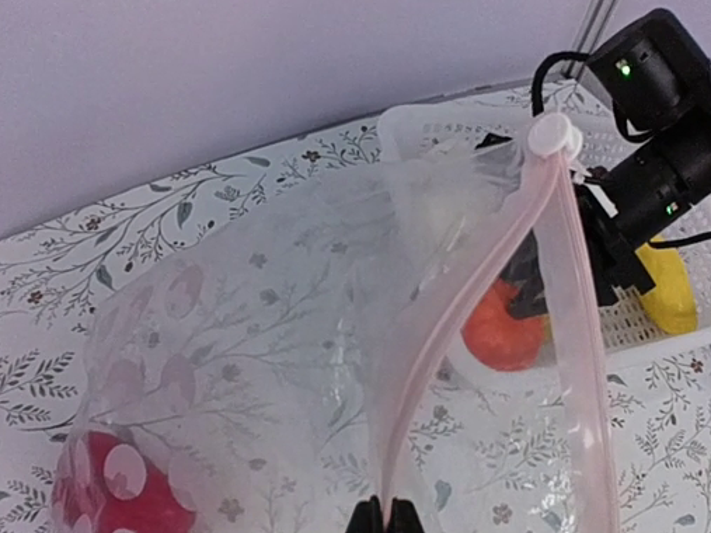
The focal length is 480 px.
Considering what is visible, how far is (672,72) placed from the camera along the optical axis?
0.232m

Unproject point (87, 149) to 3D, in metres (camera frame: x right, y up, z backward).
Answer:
(-0.255, 0.111, -0.398)

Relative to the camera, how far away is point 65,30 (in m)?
0.303

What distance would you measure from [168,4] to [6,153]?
19.5 cm

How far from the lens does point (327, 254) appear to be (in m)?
0.410

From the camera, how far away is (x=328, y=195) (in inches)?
17.68

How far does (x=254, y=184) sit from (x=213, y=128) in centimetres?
7.7

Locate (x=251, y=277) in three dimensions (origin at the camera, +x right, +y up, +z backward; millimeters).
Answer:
(-89, -9, -405)

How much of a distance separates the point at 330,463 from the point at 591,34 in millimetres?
754

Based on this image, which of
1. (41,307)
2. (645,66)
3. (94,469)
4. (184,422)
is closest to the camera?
(645,66)

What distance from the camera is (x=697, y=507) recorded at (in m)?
0.316

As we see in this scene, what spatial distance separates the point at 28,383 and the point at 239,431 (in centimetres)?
18.6

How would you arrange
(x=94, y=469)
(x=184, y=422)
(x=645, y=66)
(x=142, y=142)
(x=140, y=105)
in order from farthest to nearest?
(x=142, y=142) → (x=140, y=105) → (x=184, y=422) → (x=94, y=469) → (x=645, y=66)

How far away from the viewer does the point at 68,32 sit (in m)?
0.307

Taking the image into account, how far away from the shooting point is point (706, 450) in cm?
35.0

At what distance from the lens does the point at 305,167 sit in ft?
1.616

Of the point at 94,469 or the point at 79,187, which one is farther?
the point at 79,187

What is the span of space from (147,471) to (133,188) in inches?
11.68

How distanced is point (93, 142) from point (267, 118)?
18.8 centimetres

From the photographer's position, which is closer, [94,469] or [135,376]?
[94,469]

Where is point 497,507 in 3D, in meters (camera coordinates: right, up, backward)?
(0.100, -0.173, -0.304)

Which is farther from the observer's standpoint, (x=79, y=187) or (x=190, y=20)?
(x=79, y=187)

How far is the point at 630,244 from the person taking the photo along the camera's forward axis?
11.20 inches
